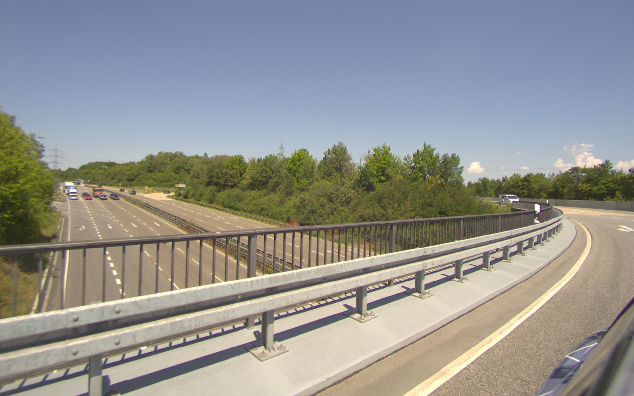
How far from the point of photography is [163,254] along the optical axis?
36.0 meters

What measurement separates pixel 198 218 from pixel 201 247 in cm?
3092

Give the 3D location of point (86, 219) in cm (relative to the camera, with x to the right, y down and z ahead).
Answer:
(-4179, 455, 6043)

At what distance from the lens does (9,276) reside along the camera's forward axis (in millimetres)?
20756

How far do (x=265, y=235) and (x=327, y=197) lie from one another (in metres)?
19.8

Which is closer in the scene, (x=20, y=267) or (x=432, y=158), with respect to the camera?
(x=20, y=267)

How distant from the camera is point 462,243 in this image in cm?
541

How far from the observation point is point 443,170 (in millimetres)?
53106

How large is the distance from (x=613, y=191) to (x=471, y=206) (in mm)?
36113

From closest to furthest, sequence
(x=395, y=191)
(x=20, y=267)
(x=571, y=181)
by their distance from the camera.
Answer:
(x=20, y=267), (x=395, y=191), (x=571, y=181)

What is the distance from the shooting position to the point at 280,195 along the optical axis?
7612cm

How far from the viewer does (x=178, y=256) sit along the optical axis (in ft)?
115

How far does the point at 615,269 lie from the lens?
7.16m

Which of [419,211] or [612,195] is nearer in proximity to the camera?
[419,211]

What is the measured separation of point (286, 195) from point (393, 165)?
87.8 ft

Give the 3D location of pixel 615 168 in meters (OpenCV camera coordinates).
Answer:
(57.73, -4.80, 62.59)

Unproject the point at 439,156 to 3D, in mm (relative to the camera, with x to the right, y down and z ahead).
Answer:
(22890, -6533, 59467)

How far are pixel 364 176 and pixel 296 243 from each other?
2208 cm

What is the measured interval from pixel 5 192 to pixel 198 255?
17.8 metres

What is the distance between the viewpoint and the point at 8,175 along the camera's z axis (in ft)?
72.8

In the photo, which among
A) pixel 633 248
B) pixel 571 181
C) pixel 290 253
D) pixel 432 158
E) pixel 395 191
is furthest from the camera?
pixel 571 181

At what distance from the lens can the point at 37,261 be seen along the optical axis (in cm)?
2682
